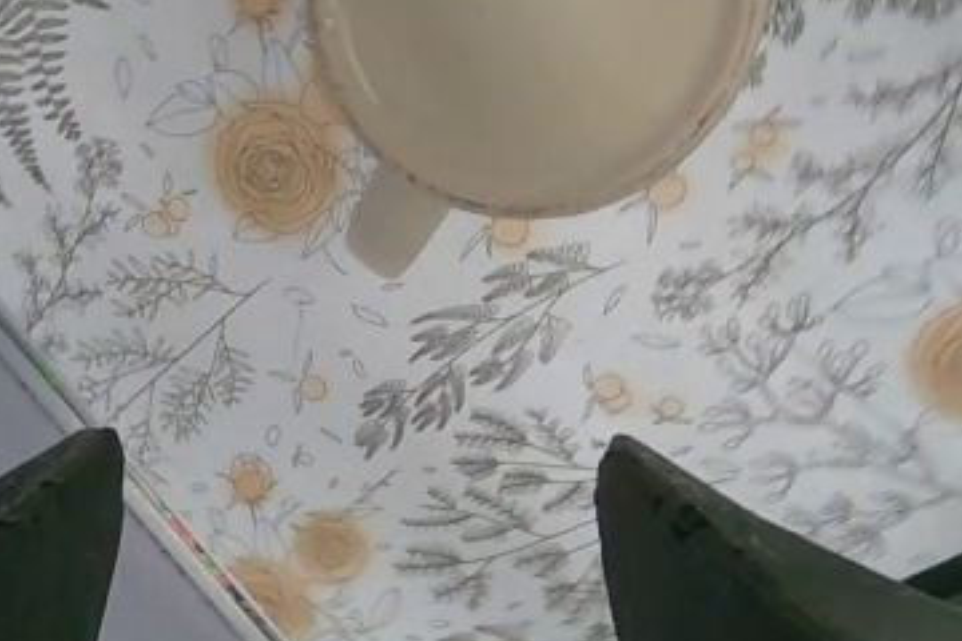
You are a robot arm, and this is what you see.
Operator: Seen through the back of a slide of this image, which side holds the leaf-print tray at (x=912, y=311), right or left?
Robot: Left.
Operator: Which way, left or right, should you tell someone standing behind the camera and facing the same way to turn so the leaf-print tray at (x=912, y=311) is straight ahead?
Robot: Right.
